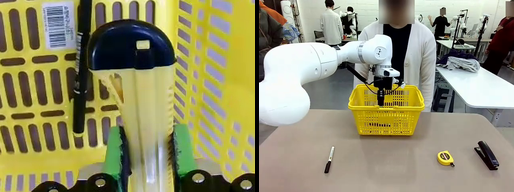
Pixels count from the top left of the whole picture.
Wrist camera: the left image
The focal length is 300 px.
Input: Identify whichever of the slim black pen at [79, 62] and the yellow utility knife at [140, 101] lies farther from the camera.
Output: slim black pen
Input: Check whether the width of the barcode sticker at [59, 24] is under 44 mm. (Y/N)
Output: Y
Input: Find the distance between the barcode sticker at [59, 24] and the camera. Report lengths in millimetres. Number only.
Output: 235
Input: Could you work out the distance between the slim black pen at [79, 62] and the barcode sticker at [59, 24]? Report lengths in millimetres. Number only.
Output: 35
